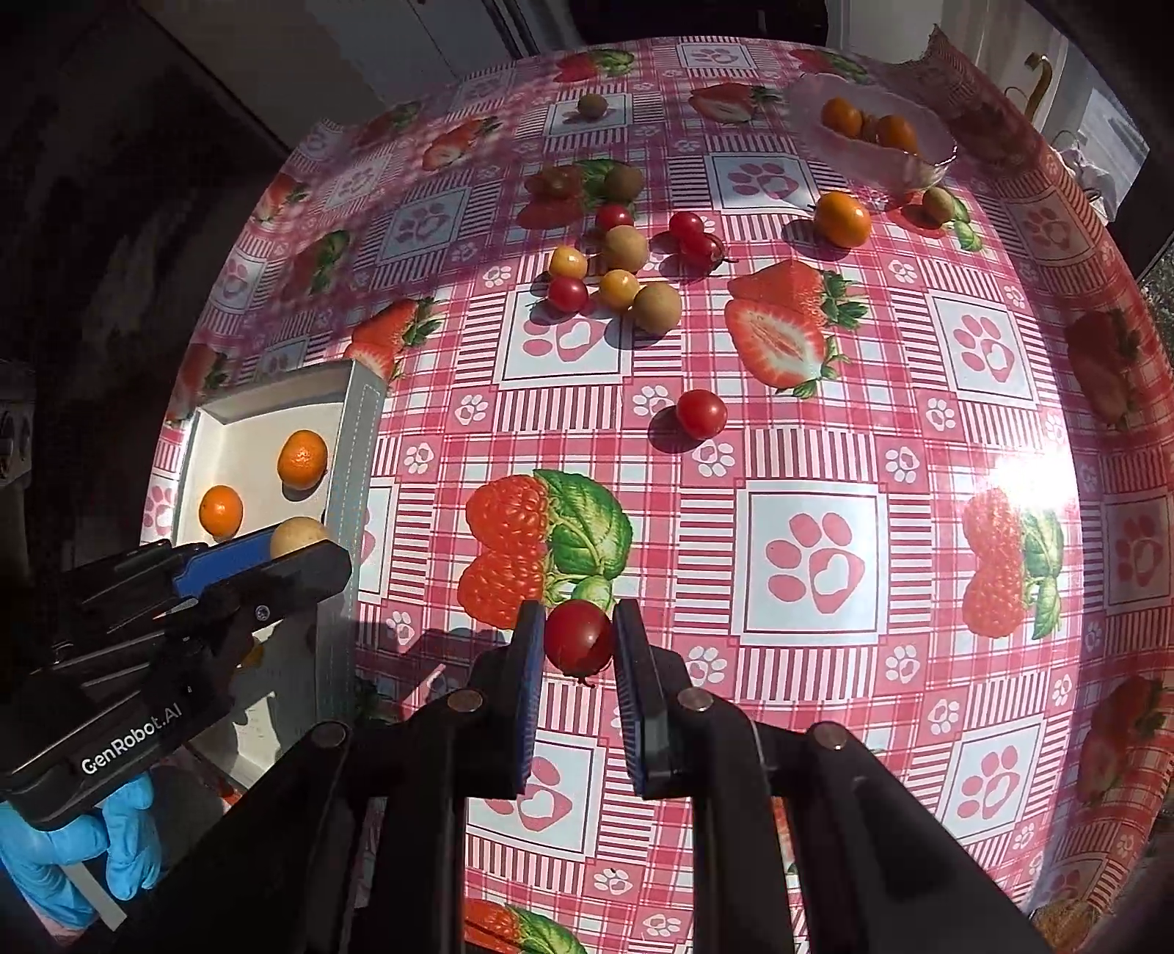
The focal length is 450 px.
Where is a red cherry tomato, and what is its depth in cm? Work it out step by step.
Position in the image: (703, 412)
Opposite edges: (694, 390), (710, 437)
Size in pixels = sqrt((710 - 694)**2 + (437 - 390)**2) = 50 px
True size ~ 2.3 cm
Distance from the camera = focal length * true size / size in pixels = 450 * 2.3 / 50 = 20.7 cm
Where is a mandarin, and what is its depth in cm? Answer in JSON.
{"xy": [303, 455], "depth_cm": 23.7}
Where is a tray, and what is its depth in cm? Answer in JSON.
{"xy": [299, 687], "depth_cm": 23.8}
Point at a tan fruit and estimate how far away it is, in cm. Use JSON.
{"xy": [625, 249], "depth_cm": 21.9}
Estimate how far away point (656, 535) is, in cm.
20.6
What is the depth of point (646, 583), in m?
0.202
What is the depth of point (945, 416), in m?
0.176
